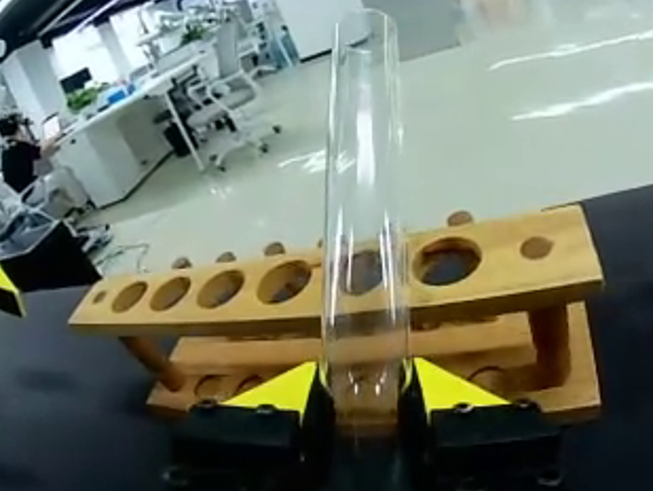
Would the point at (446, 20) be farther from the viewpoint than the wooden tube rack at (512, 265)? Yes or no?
Yes
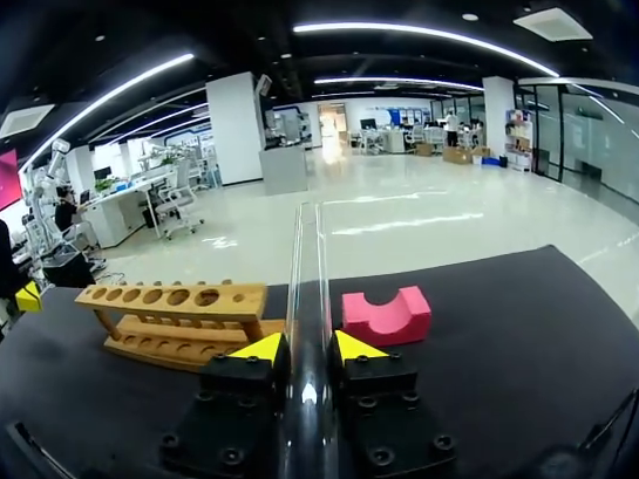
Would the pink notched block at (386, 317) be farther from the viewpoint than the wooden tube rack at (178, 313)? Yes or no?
Yes
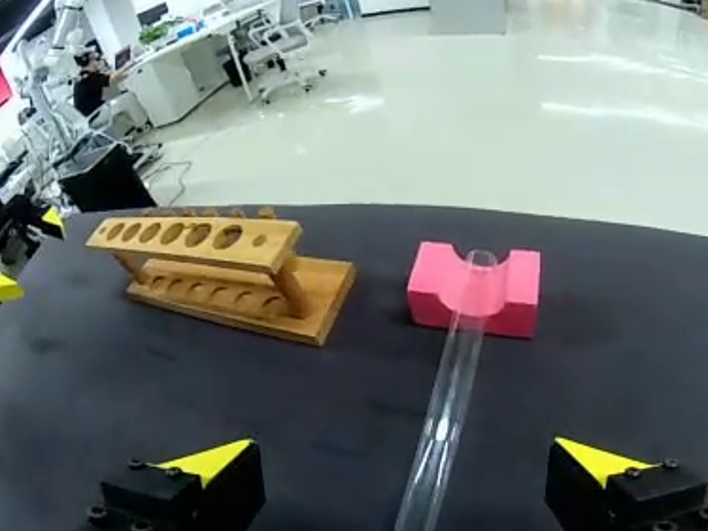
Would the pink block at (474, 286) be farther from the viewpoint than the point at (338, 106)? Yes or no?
No
